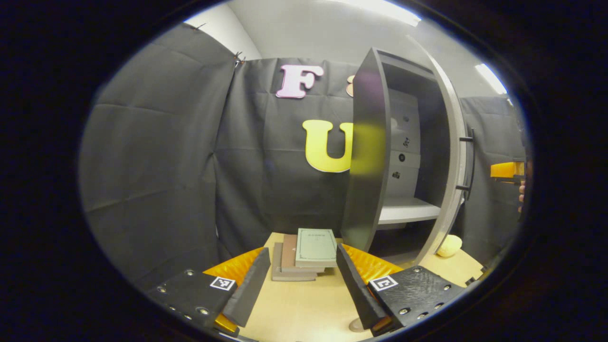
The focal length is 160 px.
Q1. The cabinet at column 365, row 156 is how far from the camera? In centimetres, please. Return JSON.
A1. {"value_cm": 49.0}

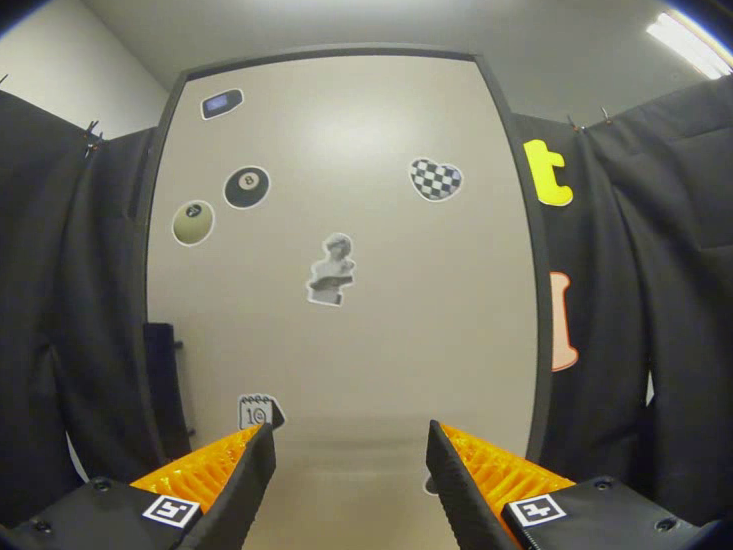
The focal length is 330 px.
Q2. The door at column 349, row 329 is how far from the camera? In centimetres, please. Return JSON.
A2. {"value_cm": 25.4}

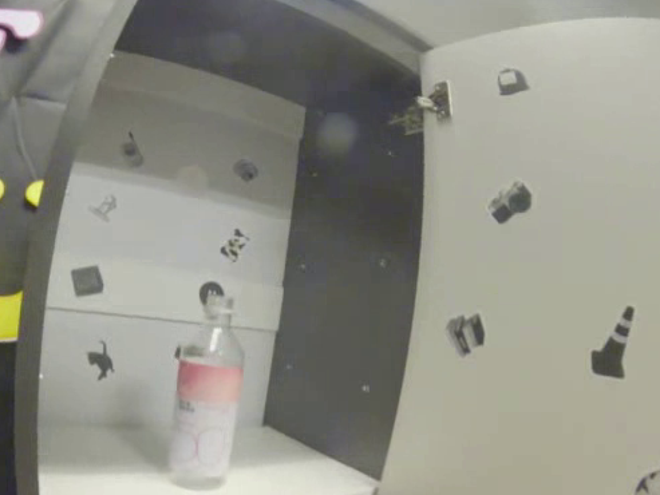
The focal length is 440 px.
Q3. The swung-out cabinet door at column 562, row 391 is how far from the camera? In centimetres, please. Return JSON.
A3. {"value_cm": 30.9}

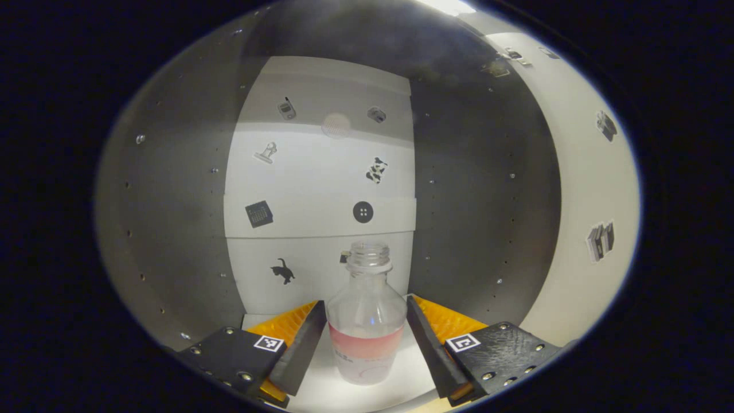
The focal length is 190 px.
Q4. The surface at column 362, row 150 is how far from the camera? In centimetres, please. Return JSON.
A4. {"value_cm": 33.2}

